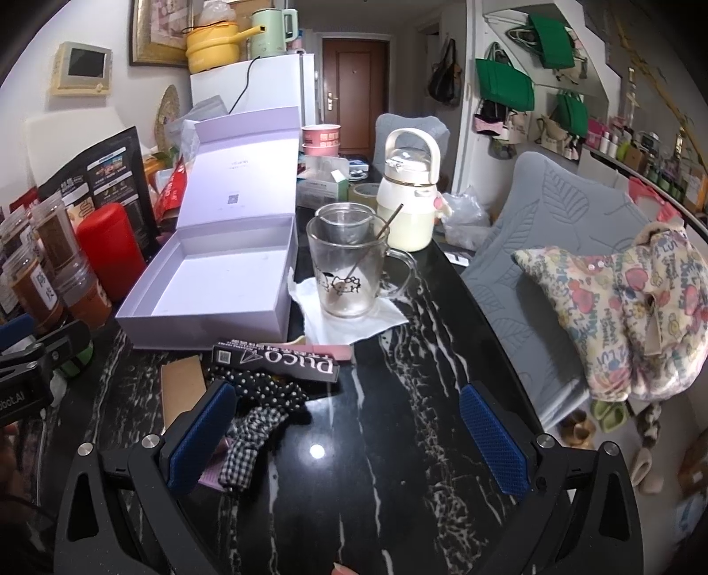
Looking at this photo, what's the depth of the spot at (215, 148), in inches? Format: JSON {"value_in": 17.6}
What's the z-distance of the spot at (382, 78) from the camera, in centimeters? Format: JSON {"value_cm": 279.6}
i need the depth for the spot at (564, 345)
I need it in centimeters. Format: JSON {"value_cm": 31.9}
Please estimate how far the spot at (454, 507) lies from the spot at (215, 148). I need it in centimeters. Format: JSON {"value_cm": 66.6}
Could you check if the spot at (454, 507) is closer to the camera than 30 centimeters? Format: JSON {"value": true}
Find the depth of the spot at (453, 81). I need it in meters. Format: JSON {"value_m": 1.454}
